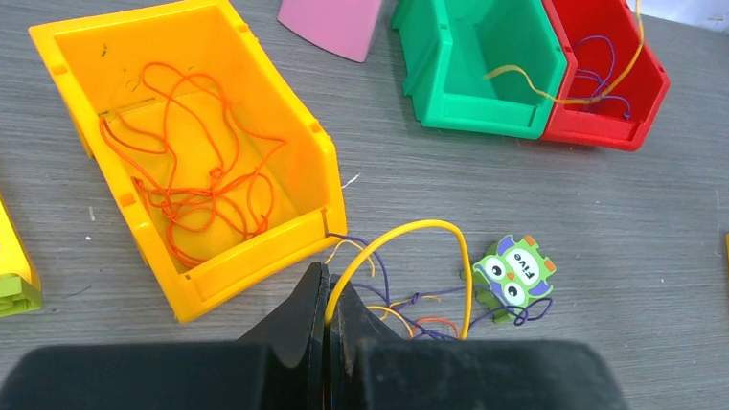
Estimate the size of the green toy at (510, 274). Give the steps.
Actual span: about 5.0 cm
Edge pixels: (489, 249), (532, 301)
Span in pixels = sqrt((532 - 489)^2 + (301 - 249)^2) = 67 px
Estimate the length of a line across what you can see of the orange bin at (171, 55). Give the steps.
Actual span: about 11.8 cm
Edge pixels: (105, 177), (284, 81)
Span in pixels = sqrt((284 - 105)^2 + (177 - 81)^2) = 203 px
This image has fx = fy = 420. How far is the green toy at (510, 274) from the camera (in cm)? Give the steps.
Depth = focal length * actual span / span in pixels = 420 * 5.0 / 67 = 31.3 cm
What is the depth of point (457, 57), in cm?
43.8
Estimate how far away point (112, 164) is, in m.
0.205
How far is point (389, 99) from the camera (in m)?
0.389
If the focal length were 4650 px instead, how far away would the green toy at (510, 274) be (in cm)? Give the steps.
Depth = focal length * actual span / span in pixels = 4650 * 5.0 / 67 = 347.0 cm
